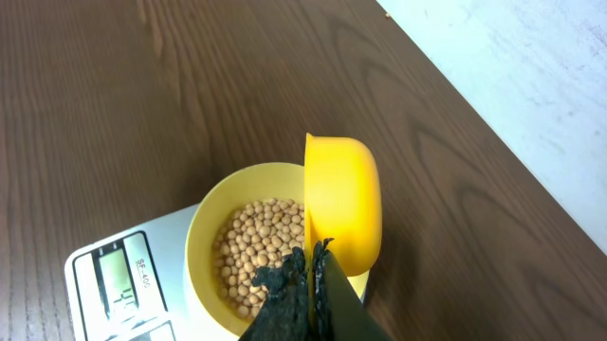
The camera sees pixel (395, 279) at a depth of 28.6 cm.
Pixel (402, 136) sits 36.9 cm from the camera.
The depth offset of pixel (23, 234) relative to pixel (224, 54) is -13.2 cm.
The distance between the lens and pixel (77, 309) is 22.0 cm.
